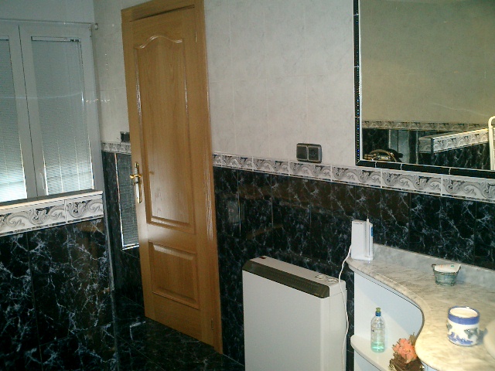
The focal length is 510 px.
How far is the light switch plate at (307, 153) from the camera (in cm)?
230.5
